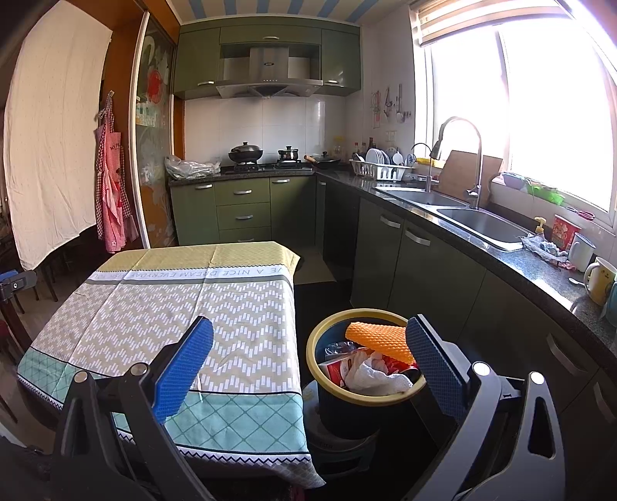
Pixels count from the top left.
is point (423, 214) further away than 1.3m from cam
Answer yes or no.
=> No
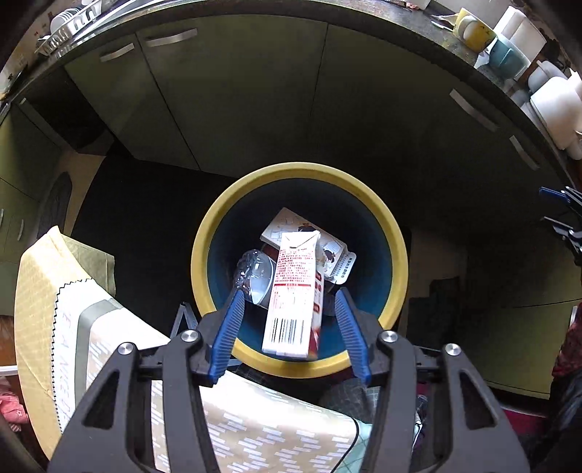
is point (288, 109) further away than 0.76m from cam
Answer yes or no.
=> No
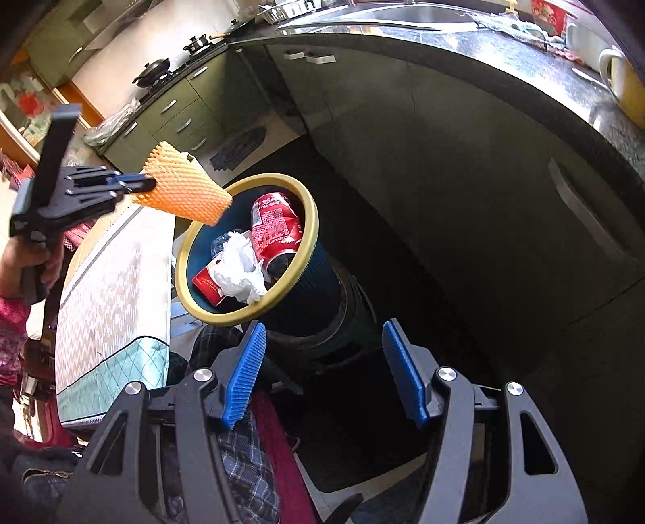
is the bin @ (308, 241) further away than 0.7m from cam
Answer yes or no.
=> No
